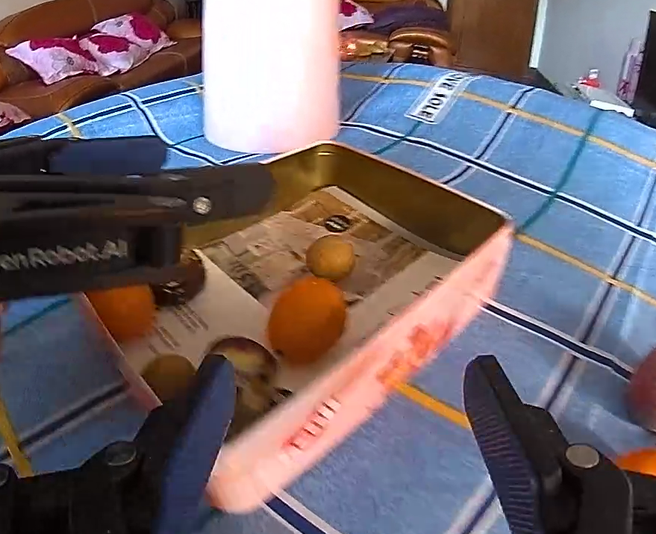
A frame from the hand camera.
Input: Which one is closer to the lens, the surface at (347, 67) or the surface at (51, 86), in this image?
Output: Of the surface at (347, 67) and the surface at (51, 86), the one in front from the camera's view is the surface at (347, 67).
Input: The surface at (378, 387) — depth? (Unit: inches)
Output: The surface at (378, 387) sits 7.2 in from the camera.
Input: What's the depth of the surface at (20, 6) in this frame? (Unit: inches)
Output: Relative to the camera, the surface at (20, 6) sits at a depth of 80.5 in.
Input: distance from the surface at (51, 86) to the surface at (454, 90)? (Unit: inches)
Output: Between the surface at (51, 86) and the surface at (454, 90), the distance is 78.7 in.
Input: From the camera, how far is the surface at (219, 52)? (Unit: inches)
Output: Measured from the camera, the surface at (219, 52) is 14.5 in away.
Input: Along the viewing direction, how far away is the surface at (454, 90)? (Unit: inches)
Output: The camera sees the surface at (454, 90) at a depth of 17.0 in.
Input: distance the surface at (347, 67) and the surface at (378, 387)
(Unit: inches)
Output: The direct distance between the surface at (347, 67) and the surface at (378, 387) works out to 17.8 in.
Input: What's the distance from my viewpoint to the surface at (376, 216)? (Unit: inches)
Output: The surface at (376, 216) appears at a camera distance of 12.2 in.
